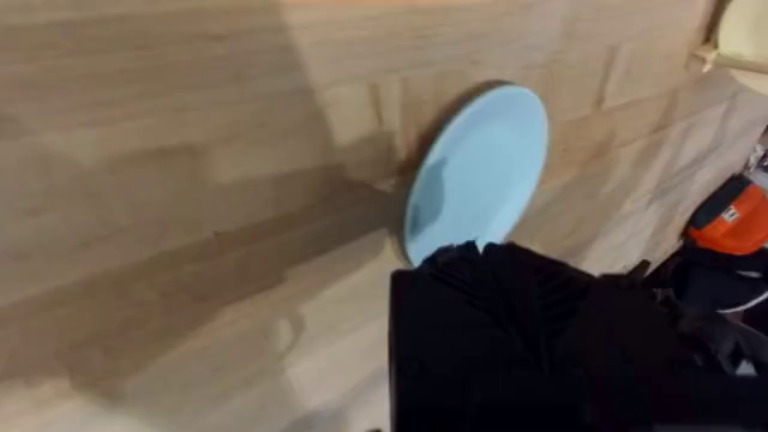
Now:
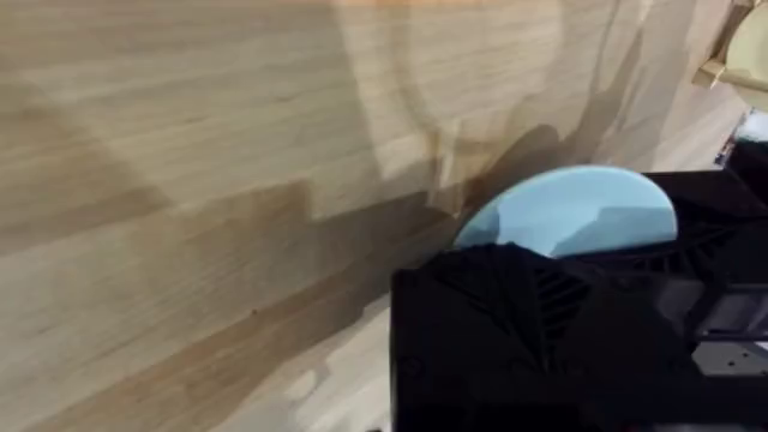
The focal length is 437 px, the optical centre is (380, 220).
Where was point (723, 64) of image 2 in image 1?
[715, 48]
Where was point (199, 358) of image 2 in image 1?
[169, 267]
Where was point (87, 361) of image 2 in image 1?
[70, 247]
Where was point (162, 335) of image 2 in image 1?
[133, 237]
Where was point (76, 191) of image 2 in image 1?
[53, 95]
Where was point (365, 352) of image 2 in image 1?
[337, 302]
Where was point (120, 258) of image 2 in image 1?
[92, 159]
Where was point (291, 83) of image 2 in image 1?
[225, 25]
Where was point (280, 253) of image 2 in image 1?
[235, 180]
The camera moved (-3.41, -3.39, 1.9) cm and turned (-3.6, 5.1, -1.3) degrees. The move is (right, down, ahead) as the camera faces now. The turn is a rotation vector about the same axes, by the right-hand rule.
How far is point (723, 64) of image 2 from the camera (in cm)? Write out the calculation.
In image 1: (715, 48)
Lens distortion: small
Without the rotation = (715, 48) rotated by (3.6, -5.1, 1.3) degrees = (668, 34)
Parallax in x = 668 - 723 = -55 px
Pixels from centre = 668 - 380 = 288 px
Depth = (focal length * move right - pixels from centre * move ahead) / parallax = (437 * (-3.41) - 288 * 1.9) / (-55) = (-1490.17 - 547.2) / (-55) = -2037.37 / (-55) = 37.0 cm
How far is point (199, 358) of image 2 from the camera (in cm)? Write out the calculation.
In image 1: (169, 267)
Lens distortion: small
Without the rotation = (169, 267) rotated by (3.6, -5.1, 1.3) degrees = (119, 236)
Parallax in y = 236 - 358 = -122 px
Pixels from centre = 236 - 220 = 16 px
Depth = (focal length * move down - pixels from centre * move ahead) / parallax = (437 * (-3.39) - 16 * 1.9) / (-122) = (-1481.43 - 30.4) / (-122) = -1511.83 / (-122) = 12.4 cm
